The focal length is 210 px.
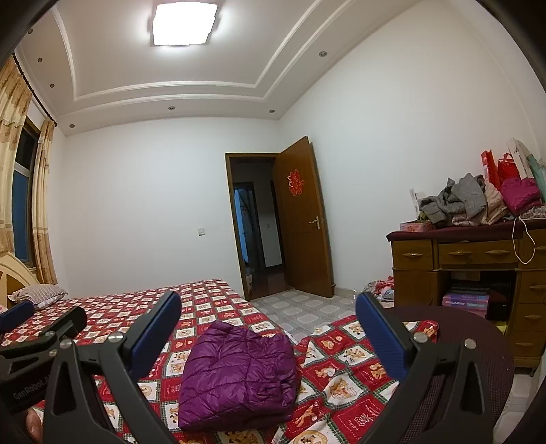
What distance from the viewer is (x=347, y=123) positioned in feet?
6.13

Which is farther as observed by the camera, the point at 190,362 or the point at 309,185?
the point at 309,185

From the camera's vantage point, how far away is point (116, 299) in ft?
4.04

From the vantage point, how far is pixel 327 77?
1.93 m

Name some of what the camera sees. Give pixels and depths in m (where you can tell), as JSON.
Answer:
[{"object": "brown wooden door", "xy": [302, 218], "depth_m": 2.772}, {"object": "purple quilted jacket", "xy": [237, 376], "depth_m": 0.323}, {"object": "red checked bedspread", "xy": [345, 372], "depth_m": 0.342}, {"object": "wooden dresser", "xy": [478, 273]}]

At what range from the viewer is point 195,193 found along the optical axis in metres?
2.59

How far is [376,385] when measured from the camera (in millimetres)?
282

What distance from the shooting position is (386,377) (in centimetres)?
28.9

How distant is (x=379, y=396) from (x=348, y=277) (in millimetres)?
2127

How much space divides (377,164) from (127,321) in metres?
2.17

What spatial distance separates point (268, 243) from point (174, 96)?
140.38 inches

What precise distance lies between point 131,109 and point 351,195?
9.676ft

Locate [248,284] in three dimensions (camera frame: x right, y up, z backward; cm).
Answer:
(-26.6, -75.7, -301.8)

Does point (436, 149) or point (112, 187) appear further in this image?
point (112, 187)

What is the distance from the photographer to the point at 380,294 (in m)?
1.52

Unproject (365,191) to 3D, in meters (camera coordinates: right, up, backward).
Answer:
(0.962, 0.401, -1.843)

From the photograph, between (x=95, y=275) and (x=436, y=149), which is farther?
(x=95, y=275)

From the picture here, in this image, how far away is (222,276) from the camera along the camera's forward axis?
2671 millimetres
